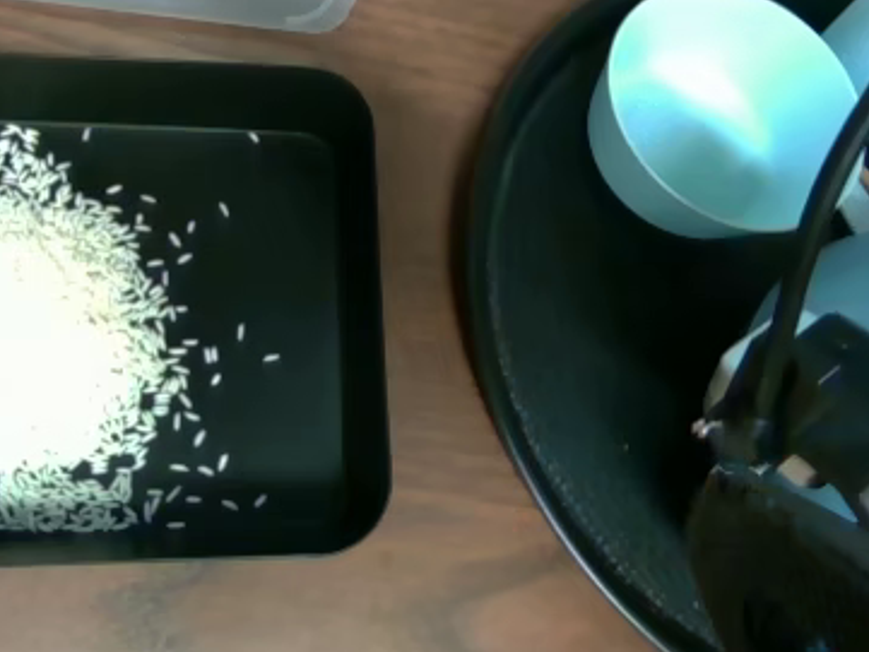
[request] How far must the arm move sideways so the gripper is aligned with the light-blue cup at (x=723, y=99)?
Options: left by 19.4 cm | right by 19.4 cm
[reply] right by 19.4 cm
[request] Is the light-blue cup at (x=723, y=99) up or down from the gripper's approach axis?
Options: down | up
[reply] down
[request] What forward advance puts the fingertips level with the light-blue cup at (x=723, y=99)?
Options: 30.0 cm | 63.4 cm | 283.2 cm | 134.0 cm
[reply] 30.0 cm
